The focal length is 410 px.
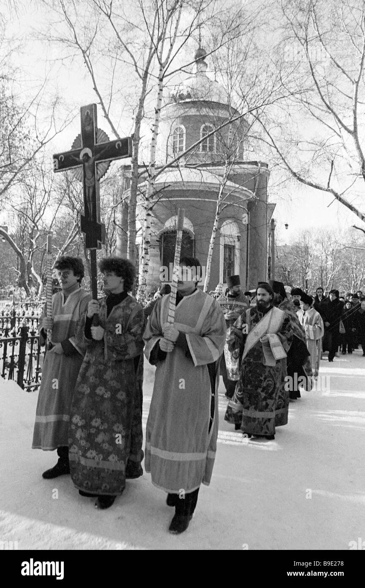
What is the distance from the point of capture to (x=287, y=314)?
5820mm

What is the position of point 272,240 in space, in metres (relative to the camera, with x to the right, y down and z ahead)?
(5.57, -3.30, 25.47)

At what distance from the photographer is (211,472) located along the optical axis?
3238 millimetres

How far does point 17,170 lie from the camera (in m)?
15.2

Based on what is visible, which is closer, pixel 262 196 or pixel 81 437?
pixel 81 437

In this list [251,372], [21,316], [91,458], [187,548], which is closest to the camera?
[187,548]

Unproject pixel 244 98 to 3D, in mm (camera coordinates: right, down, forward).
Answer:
(1752, -5520, 11680)

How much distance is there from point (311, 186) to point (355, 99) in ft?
10.3

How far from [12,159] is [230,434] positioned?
47.1ft

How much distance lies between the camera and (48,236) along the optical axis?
373 cm

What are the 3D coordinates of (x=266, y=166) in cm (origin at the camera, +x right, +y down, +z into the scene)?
(415, -628, 2042)

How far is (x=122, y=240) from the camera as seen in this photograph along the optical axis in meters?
17.0

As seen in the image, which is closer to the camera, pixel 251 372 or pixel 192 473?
pixel 192 473

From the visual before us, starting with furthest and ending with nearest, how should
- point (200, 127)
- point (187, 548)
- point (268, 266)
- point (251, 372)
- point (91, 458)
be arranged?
point (268, 266), point (200, 127), point (251, 372), point (91, 458), point (187, 548)

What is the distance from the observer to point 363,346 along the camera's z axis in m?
13.6

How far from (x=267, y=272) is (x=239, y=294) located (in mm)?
20549

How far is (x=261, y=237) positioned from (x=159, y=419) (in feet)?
72.6

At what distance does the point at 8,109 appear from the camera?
1441cm

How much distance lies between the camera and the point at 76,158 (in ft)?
13.1

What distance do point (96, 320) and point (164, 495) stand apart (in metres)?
1.60

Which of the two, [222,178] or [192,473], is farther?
[222,178]

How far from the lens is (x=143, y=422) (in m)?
5.67

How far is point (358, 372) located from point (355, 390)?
2.36m
